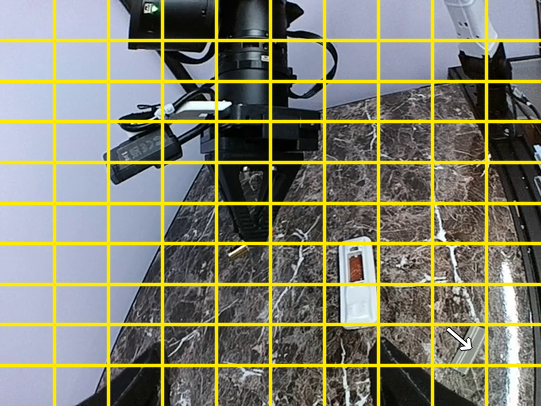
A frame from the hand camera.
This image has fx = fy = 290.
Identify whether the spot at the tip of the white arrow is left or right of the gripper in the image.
Right
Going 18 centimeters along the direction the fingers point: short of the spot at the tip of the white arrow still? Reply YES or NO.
NO
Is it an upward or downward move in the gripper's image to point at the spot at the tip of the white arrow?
Down
